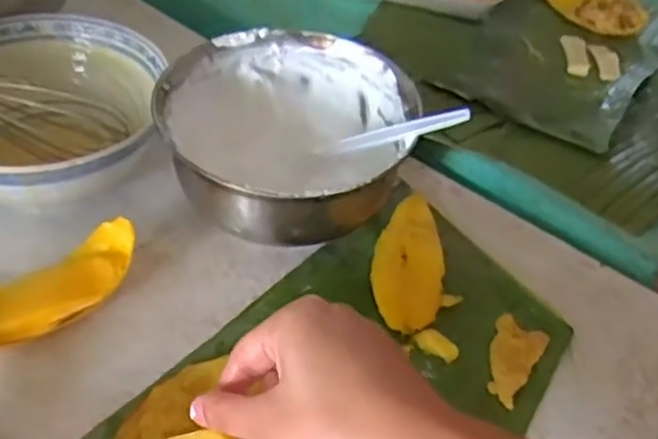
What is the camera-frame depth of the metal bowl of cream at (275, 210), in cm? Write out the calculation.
Edges: (152, 113), (422, 113)
Physical span parallel to the image plane: about 17.5 cm
Span in the image = 422 - 152 = 270 px
Focal length: about 720 px
Distance = focal length * physical span / span in the image = 720 * 17.5 / 270 = 46.7 cm
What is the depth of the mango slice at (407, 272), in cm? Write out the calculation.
Edges: (416, 193), (400, 332)
Physical span parallel to the image plane: about 8.7 cm
Span in the image = sqrt((416 - 400)^2 + (332 - 193)^2) = 140 px
Distance = focal length * physical span / span in the image = 720 * 8.7 / 140 = 44.7 cm
